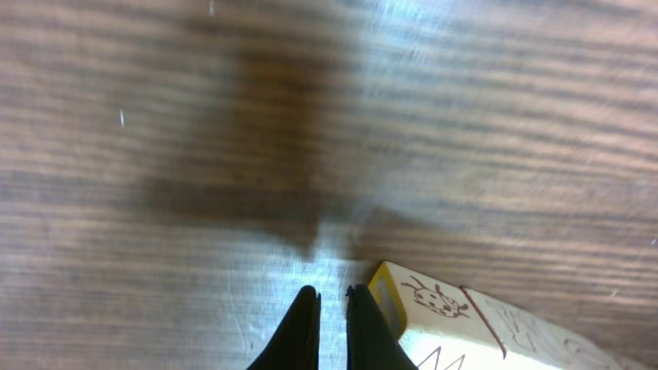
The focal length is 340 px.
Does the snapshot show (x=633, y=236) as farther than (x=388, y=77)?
Yes

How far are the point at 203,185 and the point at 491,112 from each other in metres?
0.087

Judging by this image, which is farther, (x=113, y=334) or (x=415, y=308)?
(x=113, y=334)

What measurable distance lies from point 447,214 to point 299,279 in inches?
2.07

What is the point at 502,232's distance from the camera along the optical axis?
10.9cm

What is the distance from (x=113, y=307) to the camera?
111mm

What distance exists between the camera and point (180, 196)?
3.91 inches

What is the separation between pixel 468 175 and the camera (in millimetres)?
102

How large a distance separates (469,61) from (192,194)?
0.087 meters

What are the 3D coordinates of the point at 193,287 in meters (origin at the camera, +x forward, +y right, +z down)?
(0.110, -0.045, 0.034)

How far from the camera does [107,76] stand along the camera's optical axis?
87 millimetres

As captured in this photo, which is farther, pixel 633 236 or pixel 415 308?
pixel 633 236

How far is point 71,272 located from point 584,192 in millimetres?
166

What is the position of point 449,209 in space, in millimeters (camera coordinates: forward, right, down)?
(105, 37, 7)

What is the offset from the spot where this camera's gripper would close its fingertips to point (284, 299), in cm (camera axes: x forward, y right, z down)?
(1.8, -1.5, 0.5)

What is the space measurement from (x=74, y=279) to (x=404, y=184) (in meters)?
0.110

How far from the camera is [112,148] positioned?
0.094m

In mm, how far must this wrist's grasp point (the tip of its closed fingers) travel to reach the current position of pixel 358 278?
20

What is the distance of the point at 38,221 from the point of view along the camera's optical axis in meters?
0.100

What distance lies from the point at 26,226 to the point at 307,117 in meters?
0.092

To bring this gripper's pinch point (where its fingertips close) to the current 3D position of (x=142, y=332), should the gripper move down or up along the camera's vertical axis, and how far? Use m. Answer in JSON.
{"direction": "down", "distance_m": 0.017}

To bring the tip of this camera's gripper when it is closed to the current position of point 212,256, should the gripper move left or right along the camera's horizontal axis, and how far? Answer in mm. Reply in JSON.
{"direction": "left", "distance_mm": 37}

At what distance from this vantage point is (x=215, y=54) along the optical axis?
0.285 feet

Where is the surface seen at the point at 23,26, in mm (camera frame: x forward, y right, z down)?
(82, -76, -40)

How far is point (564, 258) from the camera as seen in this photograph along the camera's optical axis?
114mm
